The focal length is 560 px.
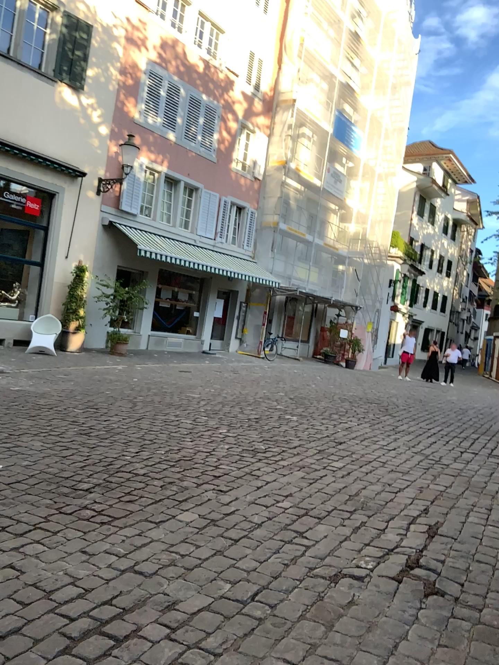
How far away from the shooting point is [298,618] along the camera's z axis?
7.89ft

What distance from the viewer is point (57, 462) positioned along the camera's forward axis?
448 centimetres

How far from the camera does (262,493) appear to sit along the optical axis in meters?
4.18

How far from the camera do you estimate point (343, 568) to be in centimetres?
294

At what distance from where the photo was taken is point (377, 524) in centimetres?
369

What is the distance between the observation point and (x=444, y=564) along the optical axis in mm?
3113

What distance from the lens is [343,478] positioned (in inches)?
190

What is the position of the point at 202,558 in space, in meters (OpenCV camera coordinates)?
(-0.24, 1.23, 2.94)

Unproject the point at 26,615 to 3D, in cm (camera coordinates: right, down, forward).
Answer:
(-91, 119, 228)

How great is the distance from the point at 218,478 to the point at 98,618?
7.33 feet

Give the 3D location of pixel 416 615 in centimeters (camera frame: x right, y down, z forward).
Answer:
(76, 132, 251)

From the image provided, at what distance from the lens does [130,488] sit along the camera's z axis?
4.01 meters

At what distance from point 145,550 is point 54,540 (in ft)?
1.66

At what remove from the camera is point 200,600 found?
8.20 ft
